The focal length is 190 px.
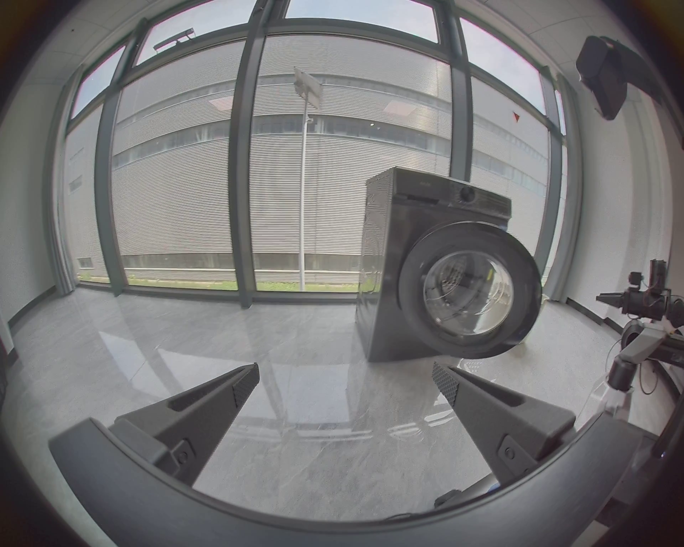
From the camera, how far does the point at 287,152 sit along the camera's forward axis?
3.342ft

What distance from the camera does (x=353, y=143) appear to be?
40.71 inches

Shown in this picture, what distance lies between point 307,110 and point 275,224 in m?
0.780

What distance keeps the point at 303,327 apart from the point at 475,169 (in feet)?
5.323

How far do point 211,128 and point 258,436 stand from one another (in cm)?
166.6

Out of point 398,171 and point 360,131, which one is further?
point 360,131

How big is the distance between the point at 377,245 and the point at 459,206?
339 millimetres

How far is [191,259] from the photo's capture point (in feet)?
3.918

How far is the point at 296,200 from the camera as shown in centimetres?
114.2

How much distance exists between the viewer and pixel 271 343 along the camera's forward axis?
912 millimetres

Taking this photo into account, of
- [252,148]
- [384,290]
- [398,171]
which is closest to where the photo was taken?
[398,171]

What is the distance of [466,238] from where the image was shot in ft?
1.576

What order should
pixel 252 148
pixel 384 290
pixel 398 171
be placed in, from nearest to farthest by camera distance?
1. pixel 398 171
2. pixel 384 290
3. pixel 252 148

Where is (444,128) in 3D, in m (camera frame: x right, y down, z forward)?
(0.756, -1.058, 1.024)

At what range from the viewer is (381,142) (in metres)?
1.045

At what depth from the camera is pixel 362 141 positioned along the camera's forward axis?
3.390 feet

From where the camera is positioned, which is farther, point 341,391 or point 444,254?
point 341,391

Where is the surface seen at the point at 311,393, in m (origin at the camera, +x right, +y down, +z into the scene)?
(-0.119, 0.486, 0.663)

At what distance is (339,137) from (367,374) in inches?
52.92

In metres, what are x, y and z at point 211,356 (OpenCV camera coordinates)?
(-0.651, 0.417, 0.766)

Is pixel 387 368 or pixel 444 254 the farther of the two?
pixel 387 368

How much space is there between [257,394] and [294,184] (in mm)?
1163

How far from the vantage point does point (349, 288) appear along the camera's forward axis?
4.661 feet
